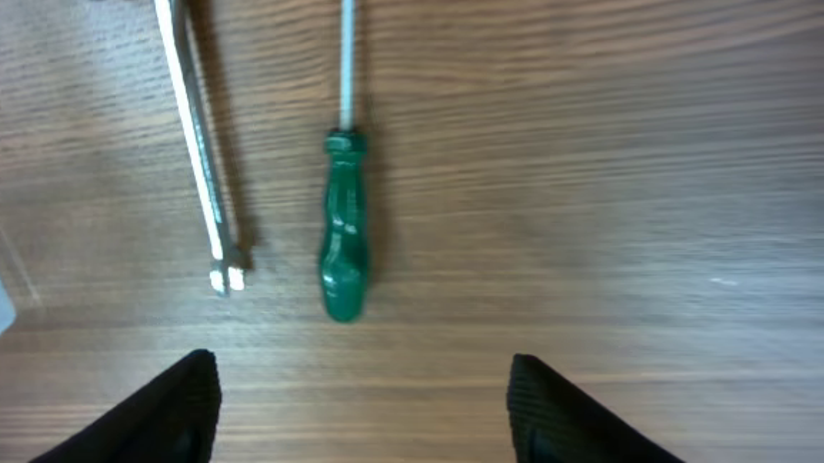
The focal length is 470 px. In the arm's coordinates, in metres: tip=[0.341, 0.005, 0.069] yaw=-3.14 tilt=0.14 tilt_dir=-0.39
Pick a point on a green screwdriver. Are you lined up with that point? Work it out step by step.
Green screwdriver: at (346, 250)
Where the gripper would land: (393, 215)
Error right in the picture ≈ -0.015 m
Error up in the picture ≈ -0.007 m
Picture right, in the arm's axes = (cos(yaw), sin(yaw)) = (cos(-3.14), sin(-3.14)) = (-1.000, -0.002)
Picture up, in the arm's axes = (-sin(yaw), cos(yaw)) = (0.002, -1.000)
Move = error right × picture right + error up × picture up = -0.015 × (-1.000, -0.002) + (-0.007) × (0.002, -1.000) = (0.015, 0.007) m
New position = tip + move = (0.341, 0.005) + (0.015, 0.007) = (0.356, 0.012) m
Length of the move = √(0.015² + 0.007²) = 0.017 m
Lined up (within 0.02 m)? 0.017 < 0.02, so yes
